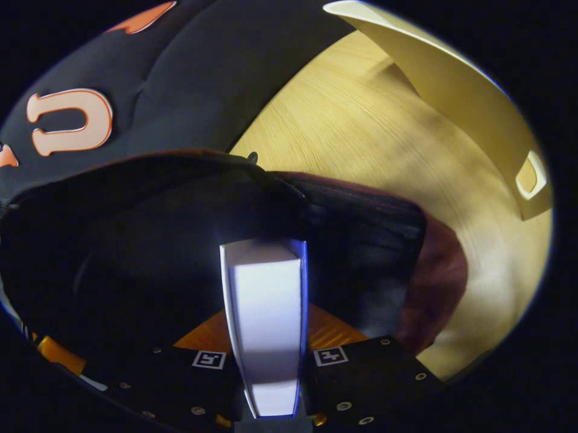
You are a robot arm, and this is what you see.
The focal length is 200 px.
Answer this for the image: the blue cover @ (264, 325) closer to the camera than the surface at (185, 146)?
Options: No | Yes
Yes
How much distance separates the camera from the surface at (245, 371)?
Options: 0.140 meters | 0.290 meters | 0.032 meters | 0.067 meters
0.067 meters
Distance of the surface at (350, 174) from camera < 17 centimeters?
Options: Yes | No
No
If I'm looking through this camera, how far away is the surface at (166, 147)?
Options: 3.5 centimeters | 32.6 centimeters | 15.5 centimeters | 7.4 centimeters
32.6 centimeters
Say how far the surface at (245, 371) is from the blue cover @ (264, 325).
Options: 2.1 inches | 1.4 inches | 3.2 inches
1.4 inches
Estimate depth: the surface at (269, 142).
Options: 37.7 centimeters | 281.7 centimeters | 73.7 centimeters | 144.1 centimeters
37.7 centimeters
